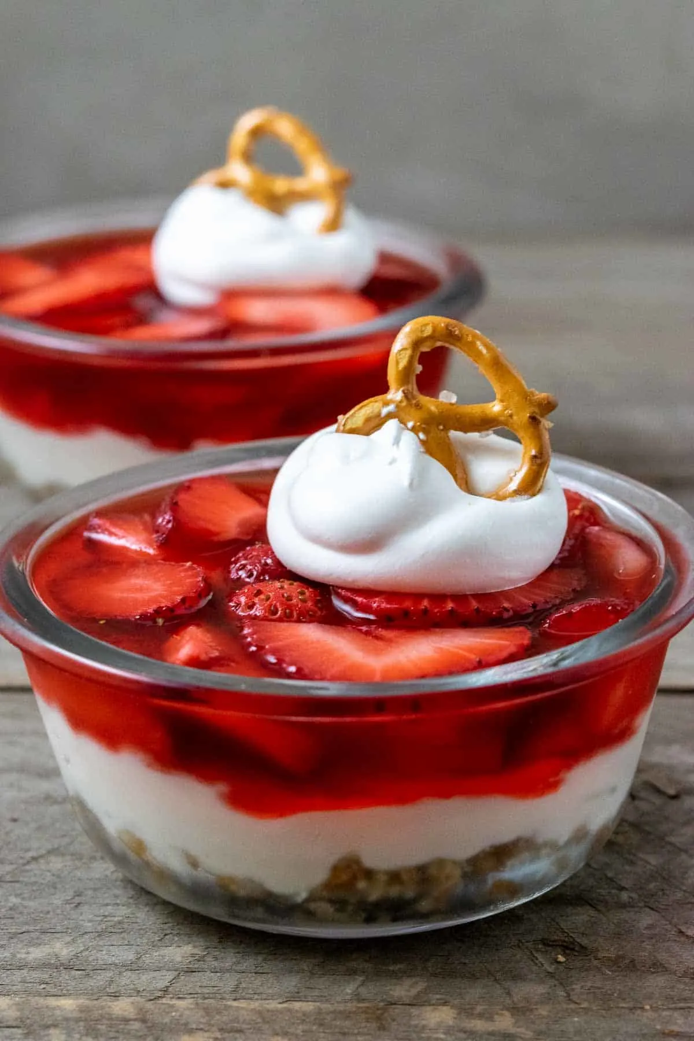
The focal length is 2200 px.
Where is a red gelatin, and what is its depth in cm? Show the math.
Pixel: (329, 653)
Edge pixels: (37, 590), (641, 715)
Span in the image = √((641 − 37)² + (715 − 590)²) = 617 px
Physical span ≈ 9.0 cm
Distance = focal length × physical span / span in the image = 2200 × 9.0 / 617 = 32.1 cm
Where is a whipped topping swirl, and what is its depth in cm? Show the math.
Pixel: (411, 515)
Edge pixels: (269, 501), (565, 530)
Span in the image = √((565 − 269)² + (530 − 501)²) = 297 px
Physical span ≈ 4.5 cm
Distance = focal length × physical span / span in the image = 2200 × 4.5 / 297 = 33.3 cm
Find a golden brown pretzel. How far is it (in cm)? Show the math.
Pixel: (460, 417)
Edge pixels: (389, 368), (549, 451)
Span in the image = √((549 − 389)² + (451 − 368)²) = 180 px
Physical span ≈ 2.8 cm
Distance = focal length × physical span / span in the image = 2200 × 2.8 / 180 = 34.2 cm
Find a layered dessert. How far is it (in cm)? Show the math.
Pixel: (355, 666)
Edge pixels: (63, 765), (662, 562)
Span in the image = √((662 − 63)² + (765 − 562)²) = 632 px
Physical span ≈ 9.3 cm
Distance = focal length × physical span / span in the image = 2200 × 9.3 / 632 = 32.4 cm
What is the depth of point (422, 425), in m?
0.341
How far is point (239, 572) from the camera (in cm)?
34.8
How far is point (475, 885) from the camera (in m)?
0.321
